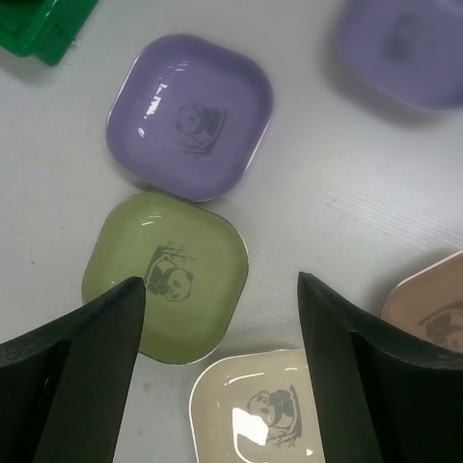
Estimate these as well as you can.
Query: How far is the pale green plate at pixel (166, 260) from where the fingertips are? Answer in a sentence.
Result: Measured at the fingertips, my distance to the pale green plate at pixel (166, 260) is 239 mm.
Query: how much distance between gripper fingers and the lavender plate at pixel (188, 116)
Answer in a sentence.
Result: The gap between the jaw tips and the lavender plate at pixel (188, 116) is about 275 mm.
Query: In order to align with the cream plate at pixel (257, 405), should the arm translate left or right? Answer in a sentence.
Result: To center on the cream plate at pixel (257, 405), the arm must translate right.
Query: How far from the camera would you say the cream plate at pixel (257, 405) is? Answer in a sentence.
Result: The estimated depth of the cream plate at pixel (257, 405) from the camera is 362 mm.
